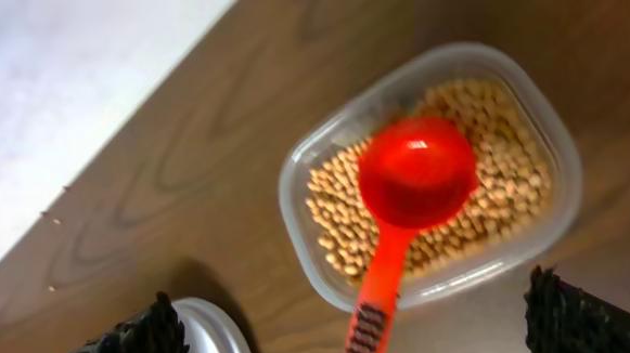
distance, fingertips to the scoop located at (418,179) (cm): 12.0
